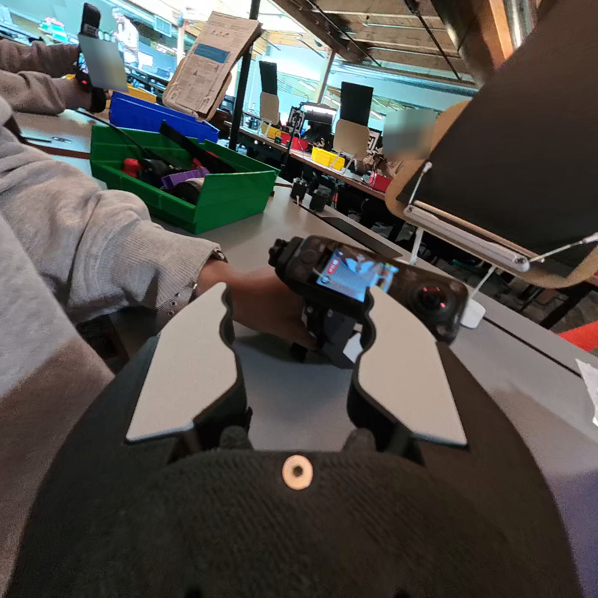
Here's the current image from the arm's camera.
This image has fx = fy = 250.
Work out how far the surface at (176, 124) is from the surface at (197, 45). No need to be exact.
69 cm
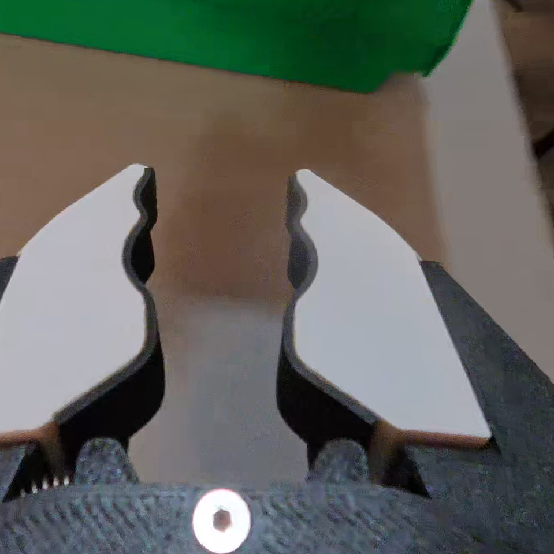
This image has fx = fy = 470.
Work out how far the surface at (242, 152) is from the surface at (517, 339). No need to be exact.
17 cm
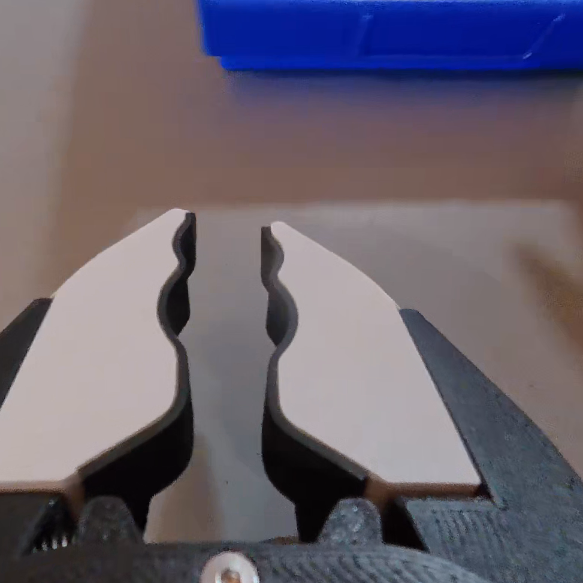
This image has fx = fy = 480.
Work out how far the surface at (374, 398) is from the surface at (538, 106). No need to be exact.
22 cm
